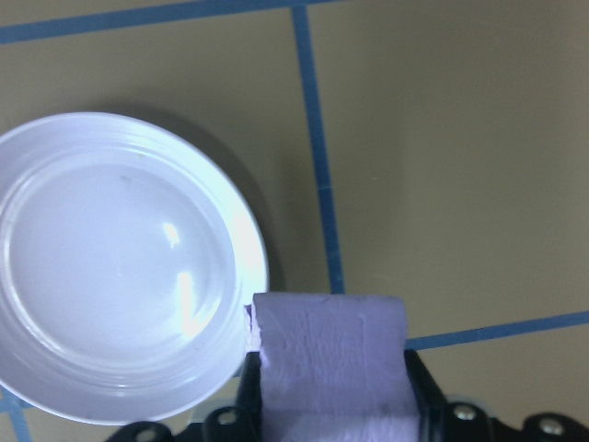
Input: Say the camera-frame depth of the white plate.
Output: 28.5 centimeters
